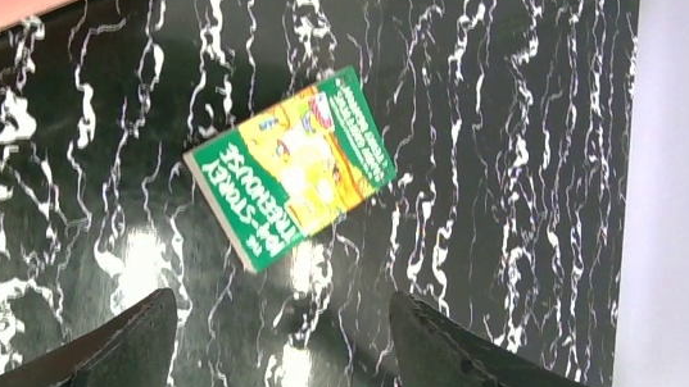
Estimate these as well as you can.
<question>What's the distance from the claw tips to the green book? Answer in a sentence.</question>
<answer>The green book lies roughly 357mm from the fingertips.</answer>
